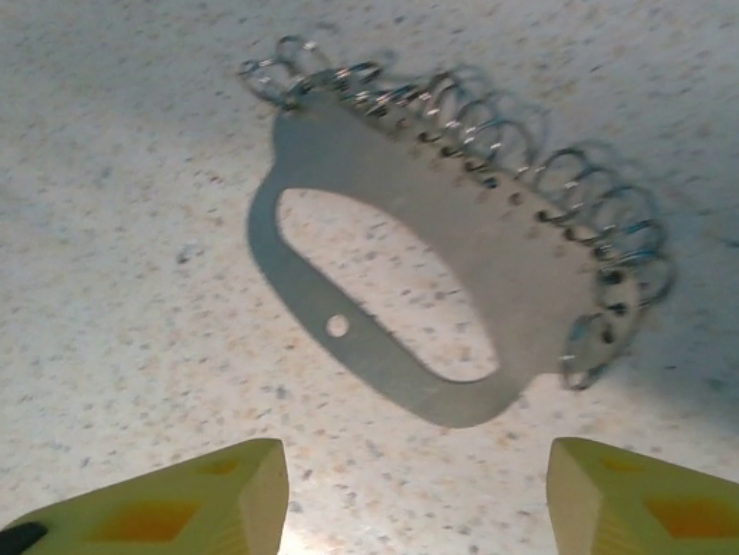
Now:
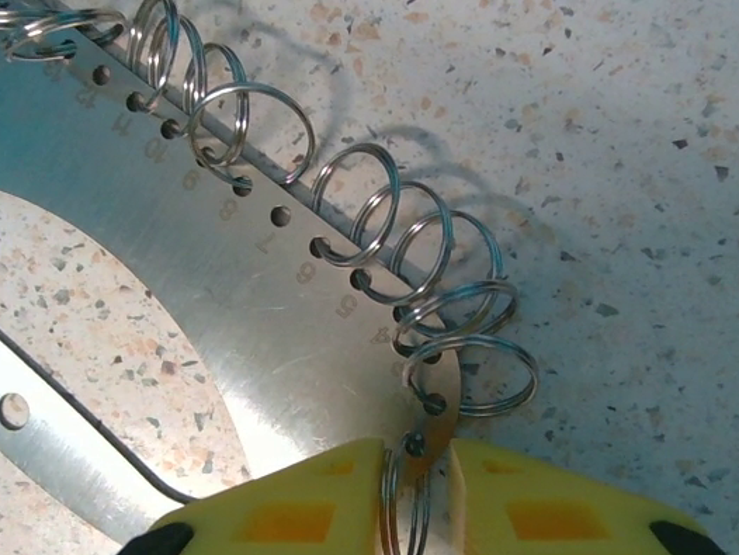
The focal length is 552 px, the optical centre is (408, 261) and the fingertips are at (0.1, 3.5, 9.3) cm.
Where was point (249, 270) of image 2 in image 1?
[495, 233]
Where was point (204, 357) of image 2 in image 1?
[464, 288]
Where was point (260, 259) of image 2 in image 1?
[502, 226]
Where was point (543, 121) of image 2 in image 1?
[686, 131]
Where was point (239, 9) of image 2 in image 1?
[485, 82]
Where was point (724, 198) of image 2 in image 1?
out of view
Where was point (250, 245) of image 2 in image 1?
[496, 218]
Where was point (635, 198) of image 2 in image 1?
out of view
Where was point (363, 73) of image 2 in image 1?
[564, 113]
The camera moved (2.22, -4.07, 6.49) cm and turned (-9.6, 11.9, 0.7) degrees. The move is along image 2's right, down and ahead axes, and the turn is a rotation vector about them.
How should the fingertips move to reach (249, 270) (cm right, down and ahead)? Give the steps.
In image 1: (495, 233)
Lens distortion: small
Corrected for the turn = (495, 233) rotated by (9.6, -11.9, -0.7) degrees = (379, 139)
Shift in y = 139 − 270 = -131 px
Pixels from centre = 139 − 261 = -122 px
Depth = (focal length × move down − pixels from centre × move ahead) / shift = (552 × (-4.07) − (-122) × 6.49) / (-131) = (-2246.64 − (-791.78)) / (-131) = -1454.86 / (-131) = 11.1 cm
Right of the camera = (x − centre x) × depth / focal length = (249 − 408) × 11.1 / 552 = -3.2 cm
Down from the camera = (y − centre y) × depth / focal length = (270 − 261) × 11.1 / 552 = 0.2 cm
From the fingertips = (right, down, depth) − fingertips = (-3.2, 0.2, 11.1) − (0.1, 3.5, 9.3) = (-3.3, -3.3, 1.8) cm
Between the fingers? no
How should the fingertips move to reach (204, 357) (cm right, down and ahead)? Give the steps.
In image 1: (464, 288)
Lens distortion: small
Corrected for the turn = (464, 288) rotated by (9.6, -11.9, -0.7) degrees = (348, 195)
Shift in y = 195 − 357 = -162 px
Pixels from centre = 195 − 261 = -66 px
Depth = (focal length × move down − pixels from centre × move ahead) / shift = (552 × (-4.07) − (-66) × 6.49) / (-162) = (-2246.64 − (-428.34)) / (-162) = -1818.3 / (-162) = 11.2 cm
Right of the camera = (x − centre x) × depth / focal length = (204 − 408) × 11.2 / 552 = -4.1 cm
Down from the camera = (y − centre y) × depth / focal length = (357 − 261) × 11.2 / 552 = 1.9 cm
From the fingertips = (right, down, depth) − fingertips = (-4.1, 1.9, 11.2) − (0.1, 3.5, 9.3) = (-4.2, -1.6, 1.9) cm
Between the fingers? no
